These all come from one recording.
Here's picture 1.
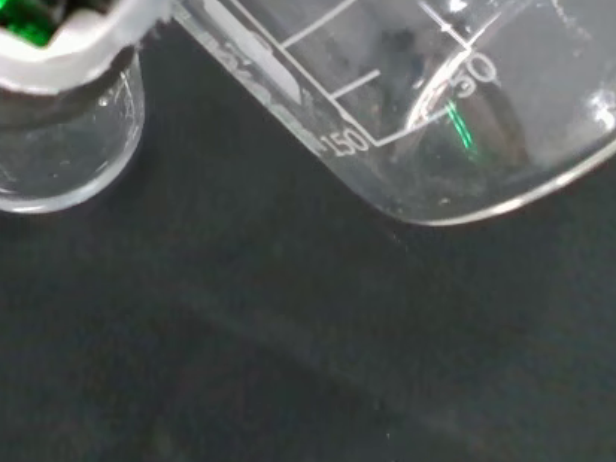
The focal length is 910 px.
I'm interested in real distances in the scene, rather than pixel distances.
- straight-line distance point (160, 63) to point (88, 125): 3.3cm
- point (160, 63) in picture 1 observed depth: 28.4cm
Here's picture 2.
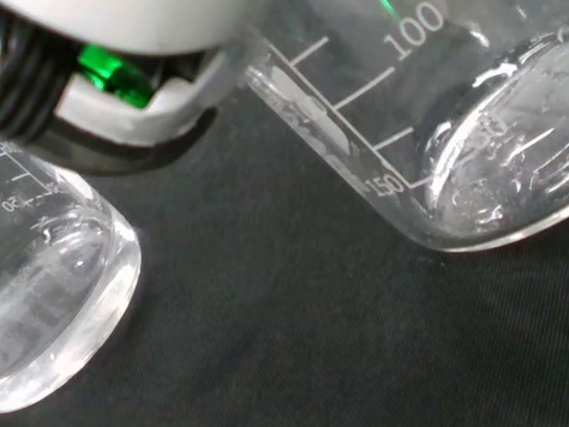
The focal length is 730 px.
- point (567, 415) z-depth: 11.2cm
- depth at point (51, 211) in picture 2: 21.8cm
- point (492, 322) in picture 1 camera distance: 27.1cm
